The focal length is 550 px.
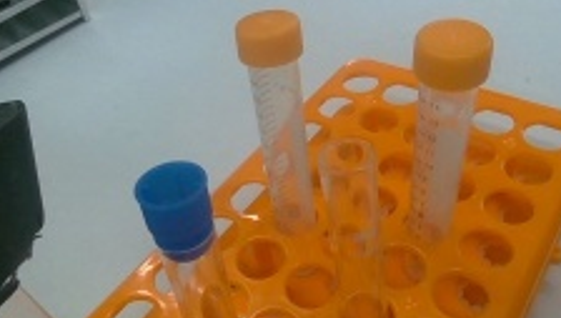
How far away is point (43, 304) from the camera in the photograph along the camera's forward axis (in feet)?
0.86

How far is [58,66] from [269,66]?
1.019 feet

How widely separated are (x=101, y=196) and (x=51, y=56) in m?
0.18

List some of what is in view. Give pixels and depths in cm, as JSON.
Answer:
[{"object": "blue cap", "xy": [184, 256], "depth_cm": 12.6}]

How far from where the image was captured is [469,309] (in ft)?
0.62

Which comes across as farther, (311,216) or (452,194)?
(311,216)

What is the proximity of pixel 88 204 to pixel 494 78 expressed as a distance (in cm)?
25.5

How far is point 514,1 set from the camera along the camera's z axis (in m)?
0.40

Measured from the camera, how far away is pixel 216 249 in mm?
133

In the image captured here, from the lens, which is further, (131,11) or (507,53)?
(131,11)

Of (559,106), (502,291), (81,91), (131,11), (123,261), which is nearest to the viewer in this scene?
(502,291)

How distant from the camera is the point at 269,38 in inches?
6.38

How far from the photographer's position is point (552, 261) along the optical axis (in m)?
0.22

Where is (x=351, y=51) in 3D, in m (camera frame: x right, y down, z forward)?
(0.050, -0.077, 0.384)

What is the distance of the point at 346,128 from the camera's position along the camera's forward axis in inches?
9.86

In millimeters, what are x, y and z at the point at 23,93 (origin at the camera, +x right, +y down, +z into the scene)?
(-191, -49, 398)

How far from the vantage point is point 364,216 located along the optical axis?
0.490 feet

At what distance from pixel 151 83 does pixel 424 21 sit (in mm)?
205
